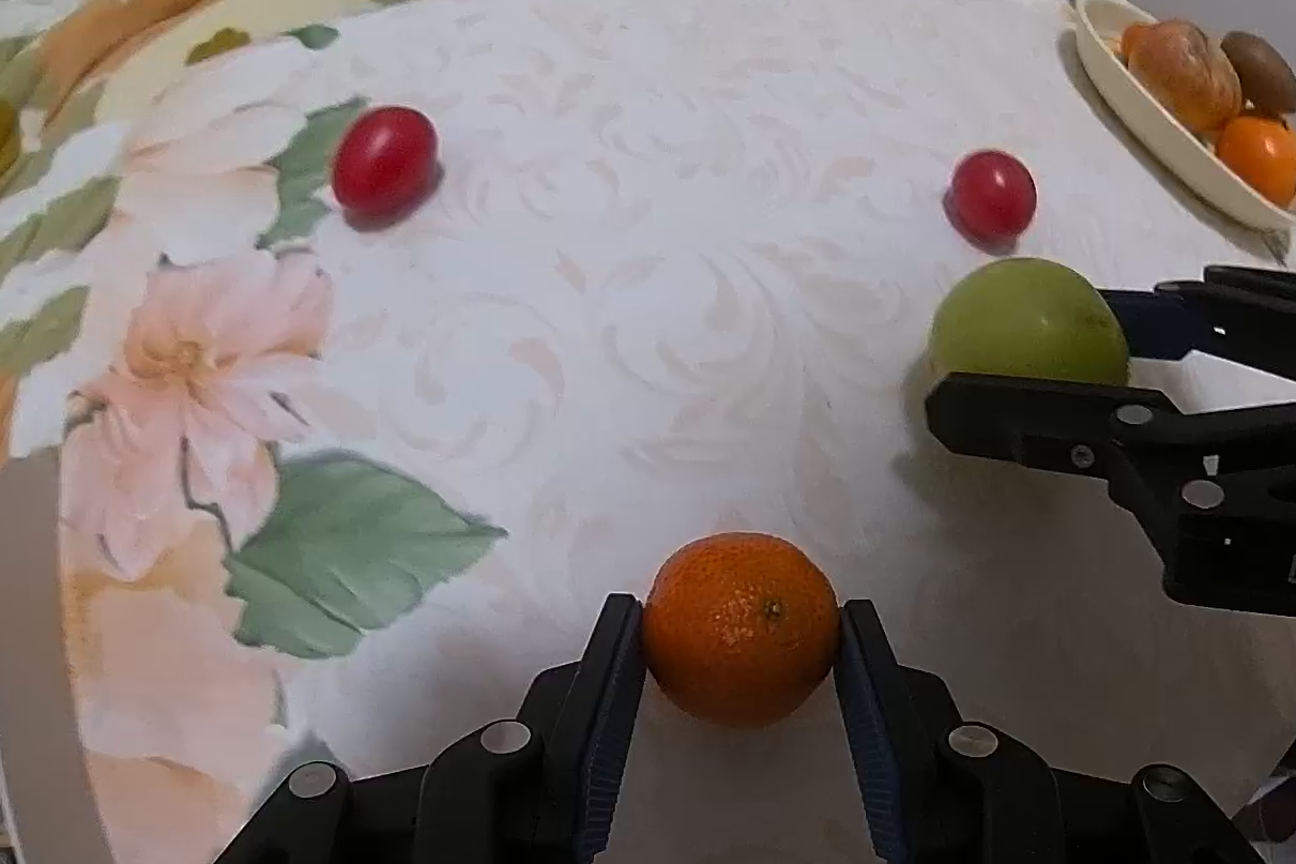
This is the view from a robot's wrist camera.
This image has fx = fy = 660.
distance from camera to the small orange at (743,621) - 10.3 cm
the small orange at (743,621) breadth - 3.3 cm
